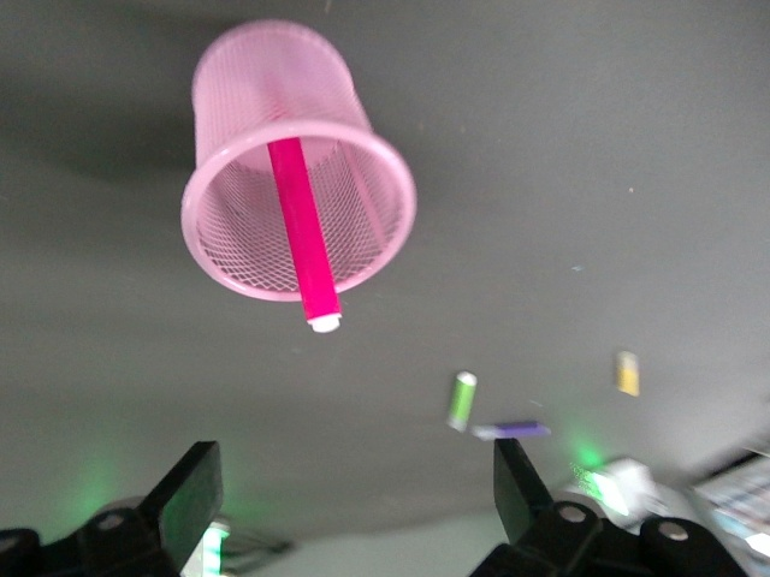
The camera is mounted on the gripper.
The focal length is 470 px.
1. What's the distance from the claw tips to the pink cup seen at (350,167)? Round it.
6 in
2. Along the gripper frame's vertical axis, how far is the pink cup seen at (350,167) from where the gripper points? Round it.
up 5 in
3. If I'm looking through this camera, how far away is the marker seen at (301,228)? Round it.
8 in
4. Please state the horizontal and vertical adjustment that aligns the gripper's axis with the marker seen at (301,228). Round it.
left 1 in, then up 3 in
